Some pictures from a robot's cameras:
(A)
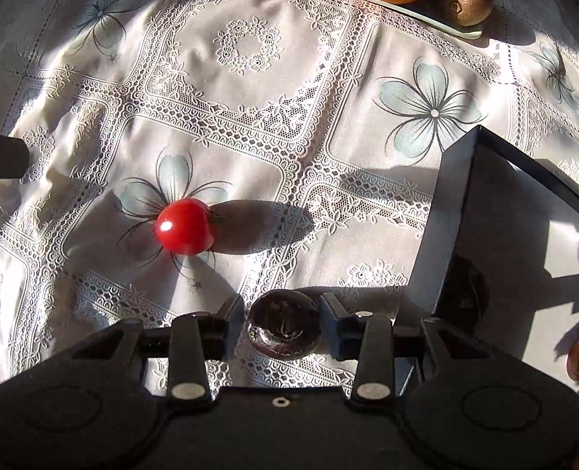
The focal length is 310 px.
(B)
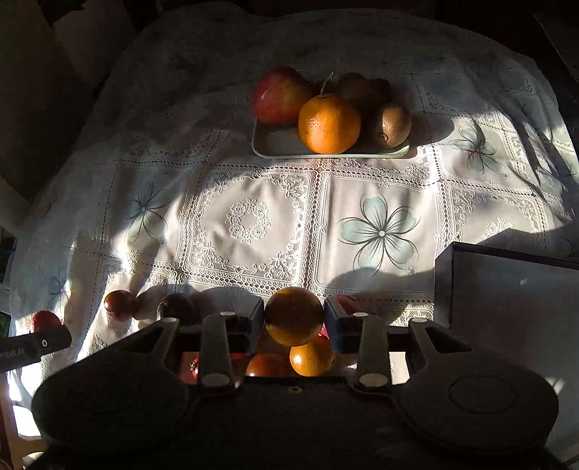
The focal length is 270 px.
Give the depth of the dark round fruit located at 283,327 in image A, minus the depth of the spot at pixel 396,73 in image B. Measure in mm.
-232 millimeters
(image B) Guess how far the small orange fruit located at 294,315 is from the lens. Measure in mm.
124 millimeters
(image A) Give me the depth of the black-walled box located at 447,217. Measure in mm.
132 millimeters
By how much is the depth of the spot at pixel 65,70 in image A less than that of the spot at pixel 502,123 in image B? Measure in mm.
114 millimeters
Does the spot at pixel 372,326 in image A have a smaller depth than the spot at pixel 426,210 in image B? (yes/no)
Yes
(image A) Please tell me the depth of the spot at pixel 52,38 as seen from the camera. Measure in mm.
169 millimeters
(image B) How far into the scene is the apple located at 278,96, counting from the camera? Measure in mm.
261 millimeters
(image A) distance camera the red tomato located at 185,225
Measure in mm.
161 millimeters
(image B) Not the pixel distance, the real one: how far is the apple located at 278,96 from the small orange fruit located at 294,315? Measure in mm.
233 millimeters
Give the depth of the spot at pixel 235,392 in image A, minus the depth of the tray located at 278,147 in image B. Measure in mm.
-242 millimeters
